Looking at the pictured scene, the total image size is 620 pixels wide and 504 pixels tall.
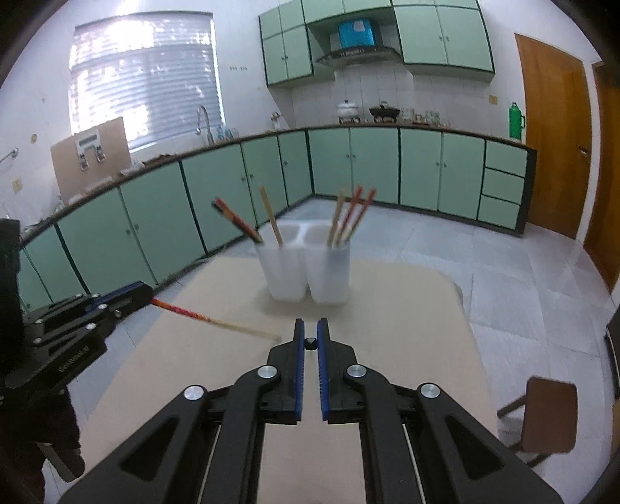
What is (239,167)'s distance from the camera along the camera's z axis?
5.252ft

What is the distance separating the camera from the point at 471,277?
3.803ft

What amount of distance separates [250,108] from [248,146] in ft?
3.005

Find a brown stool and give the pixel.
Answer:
(543, 419)

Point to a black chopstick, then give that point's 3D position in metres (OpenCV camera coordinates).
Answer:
(310,342), at (0.000, 0.041, 0.119)

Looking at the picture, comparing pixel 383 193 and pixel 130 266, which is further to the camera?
pixel 383 193

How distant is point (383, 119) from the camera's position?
188.1cm

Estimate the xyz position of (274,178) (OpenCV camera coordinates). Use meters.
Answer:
(-0.310, -0.731, 1.944)

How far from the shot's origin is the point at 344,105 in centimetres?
197.0

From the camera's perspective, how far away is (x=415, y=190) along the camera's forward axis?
1.862 meters

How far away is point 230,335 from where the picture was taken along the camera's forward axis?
0.365 meters

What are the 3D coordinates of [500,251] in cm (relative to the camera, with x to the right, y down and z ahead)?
(139.1, -9.2, 132.4)

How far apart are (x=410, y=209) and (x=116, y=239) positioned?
7.410ft

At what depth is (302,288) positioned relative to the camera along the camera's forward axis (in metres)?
0.412

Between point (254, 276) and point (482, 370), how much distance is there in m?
0.462

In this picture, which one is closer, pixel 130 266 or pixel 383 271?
pixel 383 271

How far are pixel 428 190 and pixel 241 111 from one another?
1.978 metres

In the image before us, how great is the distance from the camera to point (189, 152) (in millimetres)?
1269

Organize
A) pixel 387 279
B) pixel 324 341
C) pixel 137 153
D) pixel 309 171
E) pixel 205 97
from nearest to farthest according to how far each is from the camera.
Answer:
pixel 324 341, pixel 387 279, pixel 137 153, pixel 205 97, pixel 309 171
